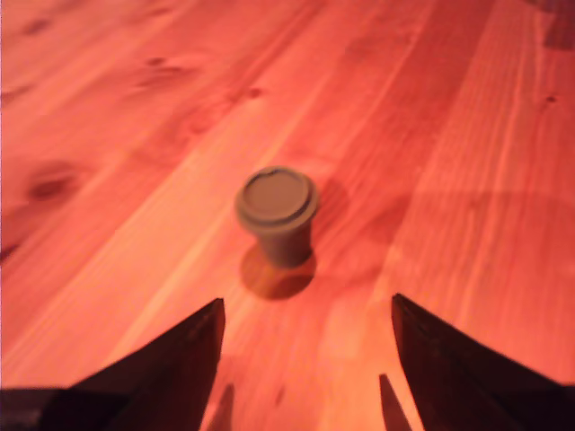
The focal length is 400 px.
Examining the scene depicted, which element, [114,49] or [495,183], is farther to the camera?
[114,49]

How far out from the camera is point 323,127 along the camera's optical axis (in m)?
0.256

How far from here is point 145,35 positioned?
381 millimetres

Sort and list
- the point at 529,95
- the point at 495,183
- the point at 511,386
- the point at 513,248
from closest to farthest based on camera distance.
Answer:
the point at 511,386, the point at 513,248, the point at 495,183, the point at 529,95

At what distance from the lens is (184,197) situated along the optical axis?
23.1cm

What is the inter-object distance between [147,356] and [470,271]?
14.1cm

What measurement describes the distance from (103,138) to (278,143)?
0.124 metres

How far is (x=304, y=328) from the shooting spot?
170mm

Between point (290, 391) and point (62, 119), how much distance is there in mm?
265

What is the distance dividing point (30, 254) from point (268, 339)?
0.142 metres

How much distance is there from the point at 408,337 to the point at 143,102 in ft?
0.881

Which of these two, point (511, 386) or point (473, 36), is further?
point (473, 36)

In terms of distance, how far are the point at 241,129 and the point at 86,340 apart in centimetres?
15.3

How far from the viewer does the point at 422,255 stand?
0.186 metres

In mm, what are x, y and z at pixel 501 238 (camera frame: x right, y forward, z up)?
(97, 187, -9)

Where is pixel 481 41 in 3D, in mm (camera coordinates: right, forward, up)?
(139, 296, 129)

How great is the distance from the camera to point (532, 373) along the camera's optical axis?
3.11 inches

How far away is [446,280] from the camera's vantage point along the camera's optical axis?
176 millimetres

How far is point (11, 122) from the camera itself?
1.018 feet

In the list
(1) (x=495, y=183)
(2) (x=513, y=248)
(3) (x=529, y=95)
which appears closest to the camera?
(2) (x=513, y=248)

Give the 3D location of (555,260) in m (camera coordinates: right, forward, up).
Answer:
(0.115, 0.176, -0.018)

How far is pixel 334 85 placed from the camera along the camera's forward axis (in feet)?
0.936

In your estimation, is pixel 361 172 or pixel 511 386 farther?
pixel 361 172
